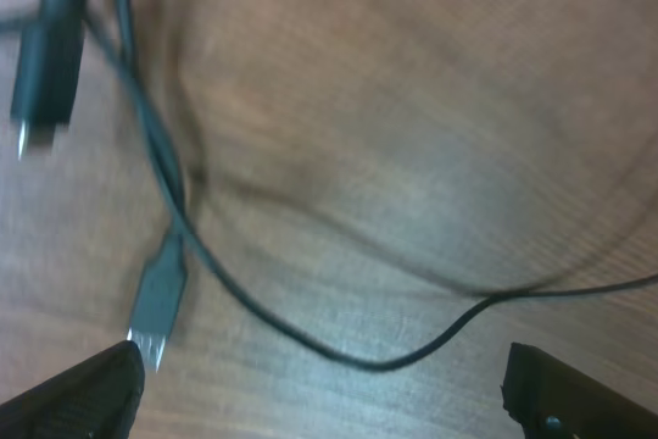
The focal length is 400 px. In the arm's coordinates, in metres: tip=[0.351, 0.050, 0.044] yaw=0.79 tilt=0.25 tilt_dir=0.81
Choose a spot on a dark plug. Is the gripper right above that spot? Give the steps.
Dark plug: at (54, 37)
Going straight down, the gripper lands at: (292, 254)
Gap right in the picture ≈ -0.053 m
Gap up in the picture ≈ 0.072 m
Picture right, in the arm's axes = (cos(yaw), sin(yaw)) = (cos(0.79), sin(0.79)) = (0.704, 0.710)
Picture up, in the arm's axes = (-sin(yaw), cos(yaw)) = (-0.710, 0.704)
Move = gap right * picture right + gap up * picture up = -0.053 * (0.704, 0.710) + 0.072 * (-0.710, 0.704) = (-0.088, 0.013) m
Goal = tip + move = (0.351, 0.050) + (-0.088, 0.013) = (0.263, 0.063) m
Length of the move = sqrt((-0.088)^2 + 0.013^2) = 0.089 m
Lined up (within 0.02 m)? 0.089 >= 0.02, so no
